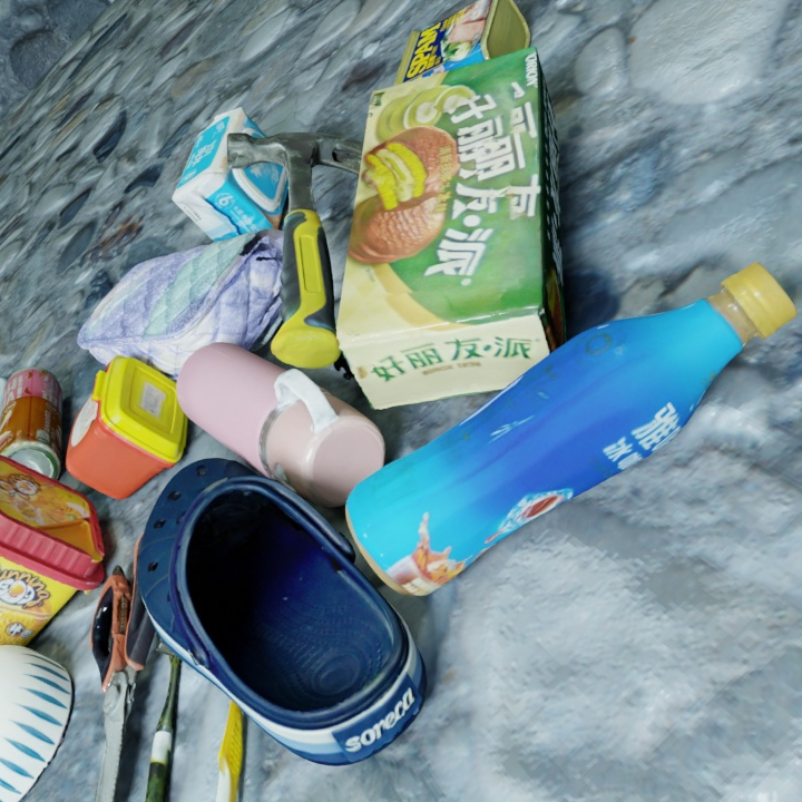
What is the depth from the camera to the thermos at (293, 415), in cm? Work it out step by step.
Opposite edges: (187, 358), (364, 479)
Actual span across the view ≈ 13.7 cm
Span in the image = √((364 − 187)² + (479 − 358)²) = 214 px
Focal length ≈ 1020 px
Depth = focal length × actual span ÷ span in the image = 1020 × 13.7 ÷ 214 = 65.3 cm
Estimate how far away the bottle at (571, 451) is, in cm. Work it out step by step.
Opposite edges: (364, 559), (778, 281)
Actual span across the view ≈ 23.3 cm
Span in the image = √((778 − 364)² + (559 − 281)²) = 499 px
Depth = focal length × actual span ÷ span in the image = 1020 × 23.3 ÷ 499 = 47.6 cm
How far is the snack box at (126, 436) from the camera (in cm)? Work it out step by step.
Opposite edges: (161, 372), (101, 493)
Actual span across the view ≈ 10.6 cm
Span in the image = √((161 − 101)² + (493 − 372)²) = 135 px
Depth = focal length × actual span ÷ span in the image = 1020 × 10.6 ÷ 135 = 80.1 cm
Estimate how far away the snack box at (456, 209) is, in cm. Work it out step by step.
Opposite edges: (440, 72), (454, 396)
Actual span across the view ≈ 19.7 cm
Span in the image = √((454 − 440)² + (396 − 72)²) = 324 px
Depth = focal length × actual span ÷ span in the image = 1020 × 19.7 ÷ 324 = 62.0 cm
